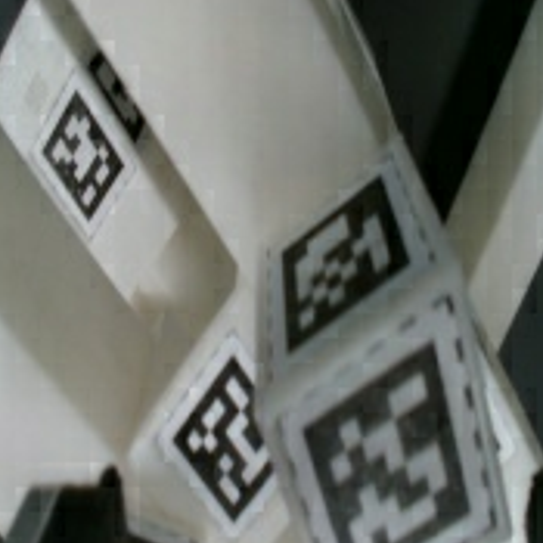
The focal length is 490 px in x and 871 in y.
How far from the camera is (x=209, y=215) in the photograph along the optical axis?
3.61 inches

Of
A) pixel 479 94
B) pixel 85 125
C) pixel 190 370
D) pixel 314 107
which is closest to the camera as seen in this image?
pixel 314 107

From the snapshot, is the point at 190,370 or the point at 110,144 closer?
the point at 190,370

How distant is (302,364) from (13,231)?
0.075 metres

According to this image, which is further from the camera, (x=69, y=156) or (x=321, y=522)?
(x=69, y=156)

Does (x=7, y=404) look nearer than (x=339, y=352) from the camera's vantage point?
No

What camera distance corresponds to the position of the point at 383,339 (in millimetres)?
64

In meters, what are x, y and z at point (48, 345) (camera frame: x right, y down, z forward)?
(-0.047, 0.009, 0.106)

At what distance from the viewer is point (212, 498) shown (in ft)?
0.377

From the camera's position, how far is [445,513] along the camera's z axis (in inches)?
2.84

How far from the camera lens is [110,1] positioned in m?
0.081

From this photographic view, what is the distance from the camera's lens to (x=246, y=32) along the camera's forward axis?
0.082m

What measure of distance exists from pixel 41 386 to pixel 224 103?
5.3cm

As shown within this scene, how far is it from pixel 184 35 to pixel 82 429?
55mm

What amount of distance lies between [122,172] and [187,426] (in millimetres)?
74

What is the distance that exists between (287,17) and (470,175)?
0.139 m

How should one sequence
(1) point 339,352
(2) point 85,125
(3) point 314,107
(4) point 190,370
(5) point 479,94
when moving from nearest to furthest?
(1) point 339,352 < (3) point 314,107 < (4) point 190,370 < (2) point 85,125 < (5) point 479,94

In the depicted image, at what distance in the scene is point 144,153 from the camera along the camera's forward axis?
168 mm

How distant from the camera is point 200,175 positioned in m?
0.089

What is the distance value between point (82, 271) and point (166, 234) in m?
0.051

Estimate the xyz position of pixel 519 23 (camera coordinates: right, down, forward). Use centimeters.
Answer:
(9.5, -5.3, 18.3)

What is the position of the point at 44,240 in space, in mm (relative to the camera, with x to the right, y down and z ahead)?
(-52, -4, 116)

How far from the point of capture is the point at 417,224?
0.070 m
